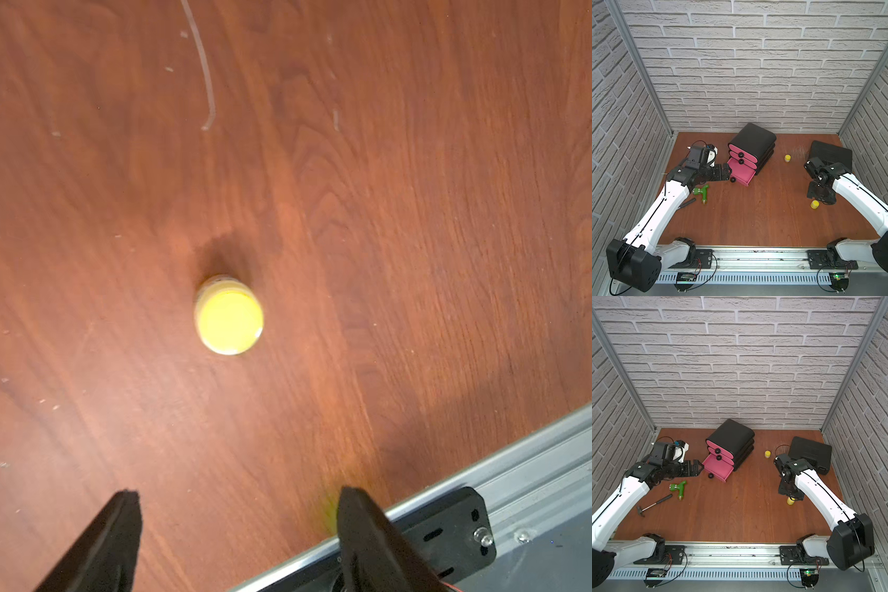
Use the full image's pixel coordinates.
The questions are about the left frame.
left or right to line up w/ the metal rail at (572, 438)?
Right

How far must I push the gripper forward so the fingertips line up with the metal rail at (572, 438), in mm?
149 millimetres

